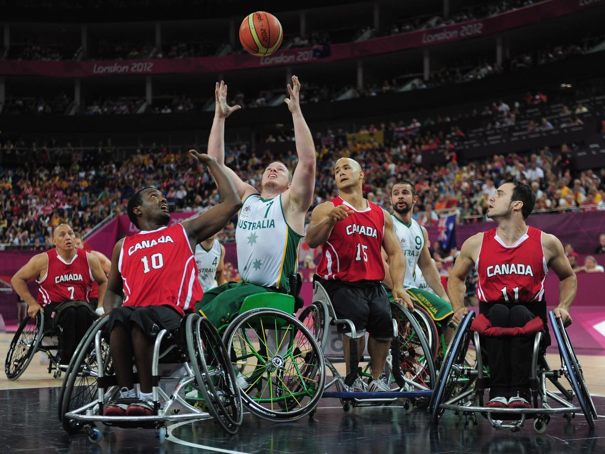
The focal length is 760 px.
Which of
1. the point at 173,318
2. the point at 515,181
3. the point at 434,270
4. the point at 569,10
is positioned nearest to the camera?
the point at 173,318

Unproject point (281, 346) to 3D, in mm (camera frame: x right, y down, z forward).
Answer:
(-157, 890, 5683)

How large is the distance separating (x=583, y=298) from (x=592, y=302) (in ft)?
0.53

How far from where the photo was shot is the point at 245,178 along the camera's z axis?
3073cm

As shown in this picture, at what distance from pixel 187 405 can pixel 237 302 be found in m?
1.15

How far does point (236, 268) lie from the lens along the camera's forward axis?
807 inches

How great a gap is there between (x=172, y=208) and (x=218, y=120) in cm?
2160

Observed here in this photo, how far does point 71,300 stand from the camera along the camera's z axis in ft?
29.1

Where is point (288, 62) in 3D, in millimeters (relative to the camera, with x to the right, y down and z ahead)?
(-614, -7424, 34498)

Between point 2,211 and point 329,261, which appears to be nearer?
point 329,261

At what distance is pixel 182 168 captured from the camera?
33.4 metres

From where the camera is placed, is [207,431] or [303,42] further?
[303,42]

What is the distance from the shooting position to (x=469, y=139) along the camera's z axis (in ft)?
84.1

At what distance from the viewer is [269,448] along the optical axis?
14.9ft

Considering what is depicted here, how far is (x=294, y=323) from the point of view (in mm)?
5336

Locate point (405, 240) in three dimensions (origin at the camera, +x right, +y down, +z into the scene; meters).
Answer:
(1.02, 0.13, 7.63)

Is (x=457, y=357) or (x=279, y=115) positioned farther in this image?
(x=279, y=115)

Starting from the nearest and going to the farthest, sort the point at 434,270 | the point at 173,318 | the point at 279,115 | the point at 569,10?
the point at 173,318 → the point at 434,270 → the point at 569,10 → the point at 279,115

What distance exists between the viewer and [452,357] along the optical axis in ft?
16.7

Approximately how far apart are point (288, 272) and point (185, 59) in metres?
32.1

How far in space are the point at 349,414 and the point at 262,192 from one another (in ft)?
6.58

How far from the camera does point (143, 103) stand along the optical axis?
3742 centimetres

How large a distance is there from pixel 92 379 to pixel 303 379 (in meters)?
3.83
